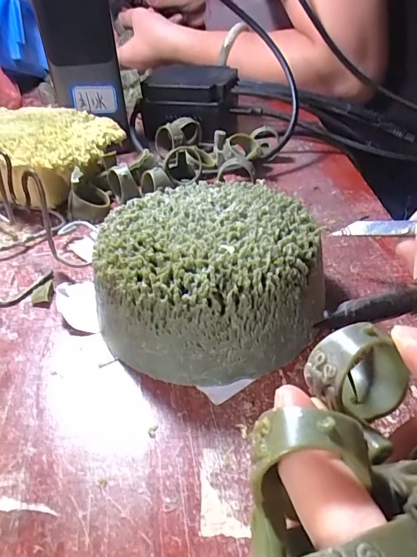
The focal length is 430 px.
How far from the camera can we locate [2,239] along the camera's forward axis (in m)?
0.279

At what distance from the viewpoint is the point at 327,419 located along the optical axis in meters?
0.086

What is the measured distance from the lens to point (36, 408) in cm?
17.3

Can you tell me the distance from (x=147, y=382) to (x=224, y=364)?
3.5 cm

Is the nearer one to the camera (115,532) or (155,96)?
(115,532)

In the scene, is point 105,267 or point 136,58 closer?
point 105,267

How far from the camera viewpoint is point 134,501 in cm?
14.2

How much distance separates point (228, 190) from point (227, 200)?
0.043ft

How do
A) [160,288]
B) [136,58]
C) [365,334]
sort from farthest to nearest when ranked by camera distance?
[136,58] > [160,288] > [365,334]

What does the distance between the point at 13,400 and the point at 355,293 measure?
167 millimetres

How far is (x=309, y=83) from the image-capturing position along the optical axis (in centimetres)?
44.2

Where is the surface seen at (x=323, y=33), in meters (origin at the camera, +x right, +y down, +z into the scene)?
(0.110, -0.234, 0.411)

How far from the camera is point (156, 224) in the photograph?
193mm

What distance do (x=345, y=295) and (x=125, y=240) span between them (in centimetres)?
11.4

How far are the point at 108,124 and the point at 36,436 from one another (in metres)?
0.246

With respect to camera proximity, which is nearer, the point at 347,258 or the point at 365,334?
the point at 365,334

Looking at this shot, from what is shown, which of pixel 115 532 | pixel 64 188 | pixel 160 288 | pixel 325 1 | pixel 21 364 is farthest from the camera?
pixel 325 1

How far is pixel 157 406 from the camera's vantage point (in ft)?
0.563

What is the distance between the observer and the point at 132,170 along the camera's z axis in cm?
31.4

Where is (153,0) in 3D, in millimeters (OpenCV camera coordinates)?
(-82, -411, 636)

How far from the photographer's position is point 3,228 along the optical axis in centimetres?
28.7

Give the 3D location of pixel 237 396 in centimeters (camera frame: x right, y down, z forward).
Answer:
(1.2, 4.8, 17.2)

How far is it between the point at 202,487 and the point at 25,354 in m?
0.104
